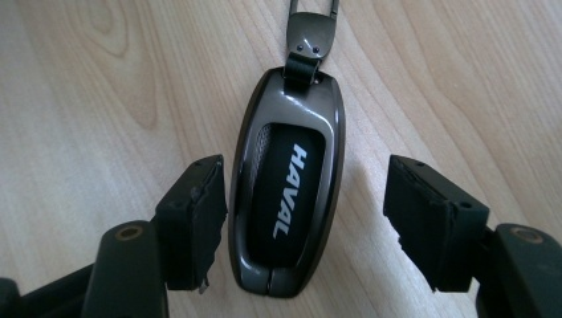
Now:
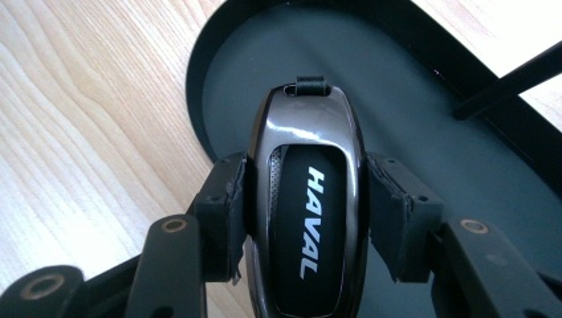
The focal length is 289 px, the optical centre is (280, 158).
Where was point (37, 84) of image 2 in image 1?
[370, 54]
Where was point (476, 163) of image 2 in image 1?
out of view
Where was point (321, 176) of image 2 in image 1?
moved
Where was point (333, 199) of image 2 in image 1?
moved
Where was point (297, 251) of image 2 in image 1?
moved
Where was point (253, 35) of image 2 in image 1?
out of view
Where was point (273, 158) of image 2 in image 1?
moved
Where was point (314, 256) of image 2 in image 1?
moved
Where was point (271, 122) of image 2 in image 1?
moved
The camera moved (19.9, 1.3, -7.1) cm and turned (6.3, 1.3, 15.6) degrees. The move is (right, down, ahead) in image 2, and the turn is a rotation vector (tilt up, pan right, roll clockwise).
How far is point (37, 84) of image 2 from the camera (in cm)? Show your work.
Match in image 1: (370, 54)
Lens distortion: small
With the camera's turn undone = (370, 54) rotated by (-6.3, -1.3, -15.6) degrees = (334, 70)
Disparity in x = 334 − 37 = 297 px
Pixels from centre = 334 − 280 = 54 px
Depth = (focal length × move right − pixels from centre × move ahead) / disparity = (289 × 19.9 − 54 × (-7.1)) / 297 = (5751.1 − (-383.4)) / 297 = 6134.5 / 297 = 20.7 cm
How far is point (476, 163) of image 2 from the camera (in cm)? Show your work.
Match in image 1: out of view, so can't triangulate
Estimated depth ≈ 18.1 cm
